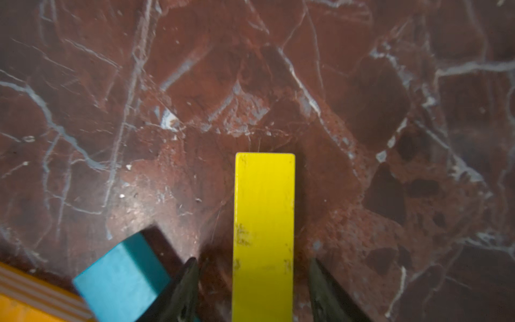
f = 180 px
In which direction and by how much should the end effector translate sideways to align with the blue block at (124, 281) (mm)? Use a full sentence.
I need to move sideways to line up with the blue block at (124, 281), and the move is 60 mm to the left.
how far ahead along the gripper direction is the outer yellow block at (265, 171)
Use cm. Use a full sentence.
Looking down the gripper's axis, the fingertips are behind the outer yellow block at (265, 171) by 1.4 cm.
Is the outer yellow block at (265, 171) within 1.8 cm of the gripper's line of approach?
nope
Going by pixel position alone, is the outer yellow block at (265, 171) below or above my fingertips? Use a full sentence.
In the image, the outer yellow block at (265, 171) is above the fingertips.
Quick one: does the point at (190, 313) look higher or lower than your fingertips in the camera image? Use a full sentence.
In the camera image, the point at (190, 313) appears lower than the fingertips.
